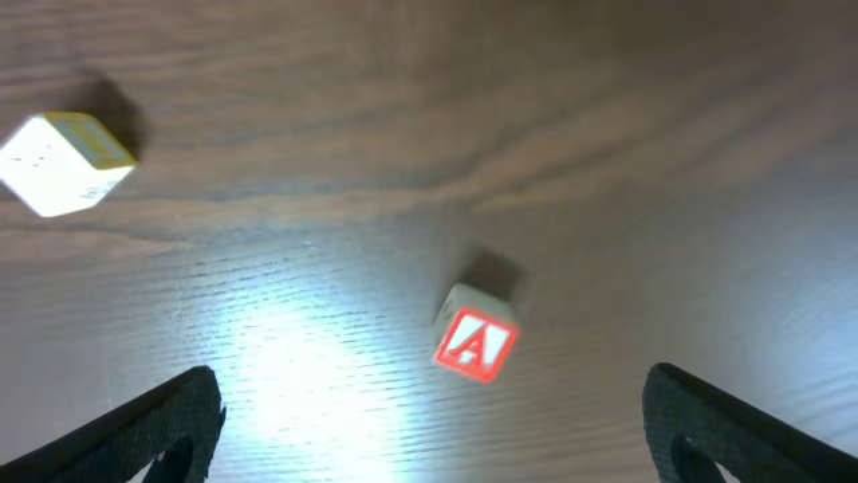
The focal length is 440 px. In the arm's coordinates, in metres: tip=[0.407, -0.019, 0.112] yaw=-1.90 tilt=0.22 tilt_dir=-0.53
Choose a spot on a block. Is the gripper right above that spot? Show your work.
Block: at (67, 161)
Going straight down, the gripper lands at: (415, 257)
Offset right in the picture ≈ -0.138 m
Offset up in the picture ≈ 0.048 m
Picture right, in the arm's axes = (cos(yaw), sin(yaw)) = (cos(-1.90), sin(-1.90)) = (-0.323, -0.946)
Picture up, in the arm's axes = (-sin(yaw), cos(yaw)) = (0.946, -0.323)
Move = offset right * picture right + offset up * picture up = -0.138 * (-0.323, -0.946) + 0.048 * (0.946, -0.323) = (0.090, 0.115) m
Target = tip + move = (0.407, -0.019) + (0.090, 0.115) = (0.497, 0.096) m
Distance to move = sqrt(0.090^2 + 0.115^2) = 0.146 m
Lined up (within 0.02 m)? 0.146 >= 0.02, so no
